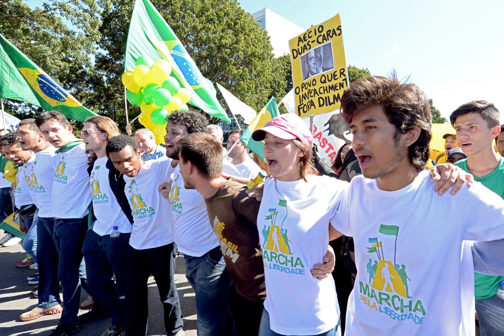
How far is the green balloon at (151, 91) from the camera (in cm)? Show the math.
Opposite edges: (156, 83), (146, 103)
True size: about 37.3 cm
Apparent size = sqrt((156 - 146)^2 + (103 - 83)^2) = 22 px
Focal length: about 300 px
Depth = focal length * true size / apparent size = 300 * 37.3 / 22 = 508.6 cm
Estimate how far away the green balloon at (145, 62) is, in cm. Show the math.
Opposite edges: (136, 62), (154, 62)
True size: about 32.2 cm
Apparent size = 154 - 136 = 18 px
Depth = focal length * true size / apparent size = 300 * 32.2 / 18 = 536.7 cm
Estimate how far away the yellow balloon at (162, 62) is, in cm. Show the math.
Opposite edges: (155, 62), (171, 66)
True size: about 28.6 cm
Apparent size = sqrt((171 - 155)^2 + (66 - 62)^2) = 16 px
Depth = focal length * true size / apparent size = 300 * 28.6 / 16 = 536.2 cm
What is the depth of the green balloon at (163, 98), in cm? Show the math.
Opposite edges: (152, 97), (171, 97)
True size: about 32.1 cm
Apparent size = 171 - 152 = 19 px
Depth = focal length * true size / apparent size = 300 * 32.1 / 19 = 506.8 cm
